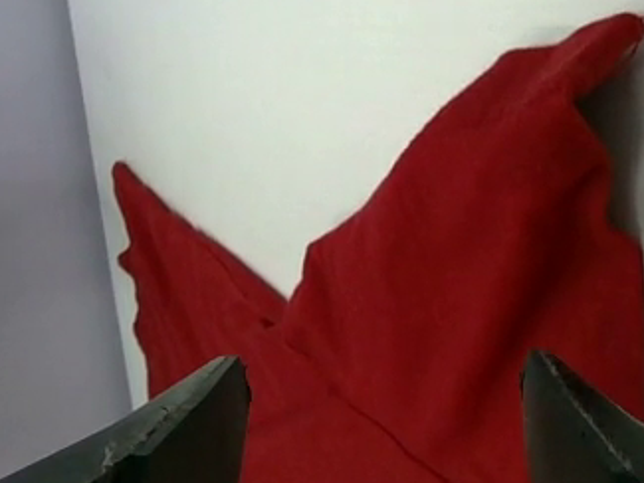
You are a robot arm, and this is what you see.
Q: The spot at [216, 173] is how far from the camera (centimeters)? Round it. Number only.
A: 46
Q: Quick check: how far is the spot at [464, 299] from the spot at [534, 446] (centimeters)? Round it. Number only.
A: 10
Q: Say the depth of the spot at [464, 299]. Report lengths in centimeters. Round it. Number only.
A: 23
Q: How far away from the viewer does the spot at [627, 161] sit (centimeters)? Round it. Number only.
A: 18
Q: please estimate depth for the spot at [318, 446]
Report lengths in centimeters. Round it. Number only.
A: 38
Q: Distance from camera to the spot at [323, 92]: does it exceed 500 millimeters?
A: Nope.
